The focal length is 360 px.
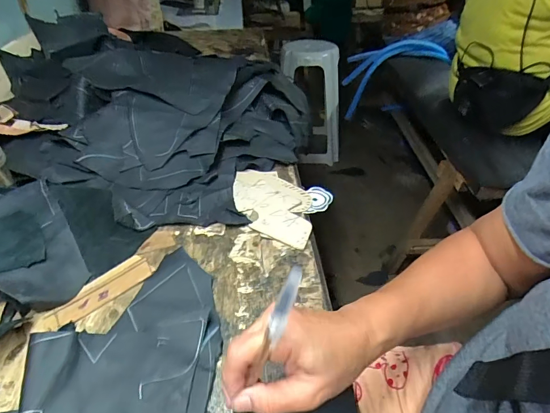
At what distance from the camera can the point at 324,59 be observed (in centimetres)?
170.9

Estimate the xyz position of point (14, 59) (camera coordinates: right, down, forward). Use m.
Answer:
(-0.526, -0.296, 0.732)

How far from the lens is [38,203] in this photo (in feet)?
1.509

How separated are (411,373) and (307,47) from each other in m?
1.607

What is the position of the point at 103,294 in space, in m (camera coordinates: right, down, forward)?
(-0.189, 0.097, 0.399)

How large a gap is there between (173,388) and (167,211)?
0.248 m

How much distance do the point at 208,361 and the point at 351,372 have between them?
5.68 inches

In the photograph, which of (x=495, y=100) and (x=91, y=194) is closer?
(x=91, y=194)

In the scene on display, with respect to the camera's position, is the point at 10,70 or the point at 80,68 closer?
the point at 80,68

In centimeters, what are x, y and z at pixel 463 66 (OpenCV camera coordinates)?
(57.8, -43.0, 111.0)

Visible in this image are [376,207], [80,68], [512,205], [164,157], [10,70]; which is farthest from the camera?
[376,207]

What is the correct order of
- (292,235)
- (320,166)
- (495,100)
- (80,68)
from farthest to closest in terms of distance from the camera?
(320,166), (495,100), (80,68), (292,235)

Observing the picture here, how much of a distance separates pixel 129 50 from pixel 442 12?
1.538 metres

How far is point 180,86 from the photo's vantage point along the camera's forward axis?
63.7 cm

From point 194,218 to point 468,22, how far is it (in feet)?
3.210

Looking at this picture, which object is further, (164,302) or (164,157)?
(164,157)

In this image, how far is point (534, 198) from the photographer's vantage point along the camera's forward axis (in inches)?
10.35

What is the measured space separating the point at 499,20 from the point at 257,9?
1.756m

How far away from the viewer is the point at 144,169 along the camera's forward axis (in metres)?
0.548

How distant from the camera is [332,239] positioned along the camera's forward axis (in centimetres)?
152.9

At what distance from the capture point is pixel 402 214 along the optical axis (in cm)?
155.1

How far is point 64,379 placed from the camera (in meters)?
0.309

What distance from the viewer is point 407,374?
0.362 meters
